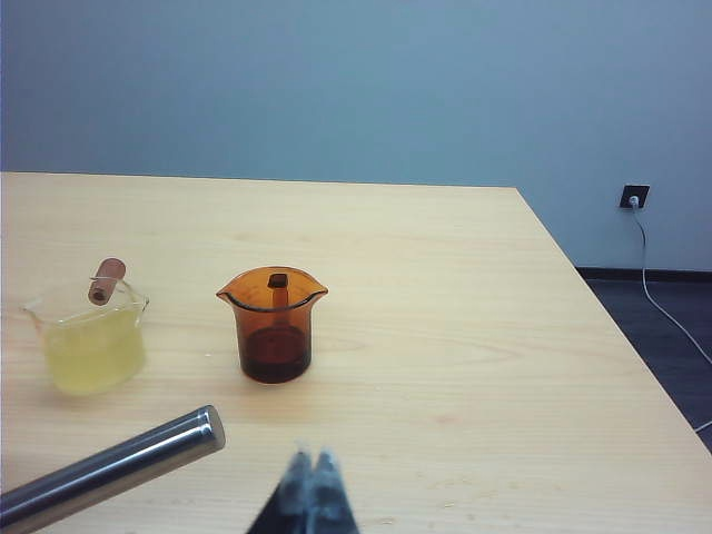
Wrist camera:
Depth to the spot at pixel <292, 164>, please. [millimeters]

Approximately 1814 millimeters.

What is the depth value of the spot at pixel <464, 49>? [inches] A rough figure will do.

It's about 65 inches away.

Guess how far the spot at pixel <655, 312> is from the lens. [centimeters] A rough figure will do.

195 centimeters, roughly.

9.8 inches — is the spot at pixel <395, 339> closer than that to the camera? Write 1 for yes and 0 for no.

0

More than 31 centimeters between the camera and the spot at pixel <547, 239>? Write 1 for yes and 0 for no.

1

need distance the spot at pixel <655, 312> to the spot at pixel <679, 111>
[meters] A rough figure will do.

About 0.74 meters apart.

